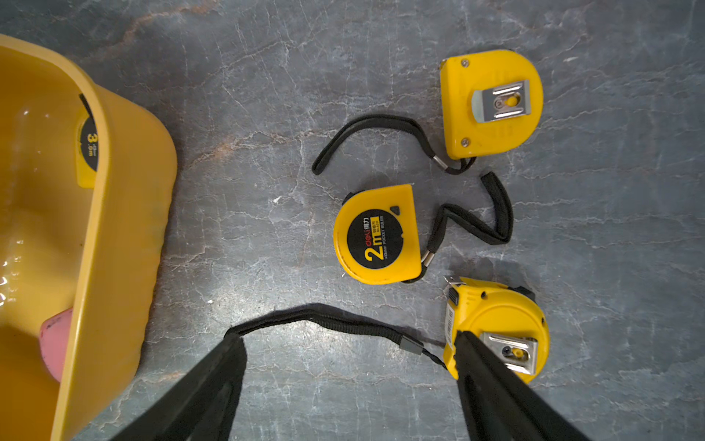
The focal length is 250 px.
(1) How far ahead along the tool axis is the black strap at (370, 121) from the TCP?
Solution: 12.3cm
(2) what correction lines the end effector up with the black strap at (370, 121)? horizontal and vertical
Solution: Right by 1.5cm; up by 6.4cm
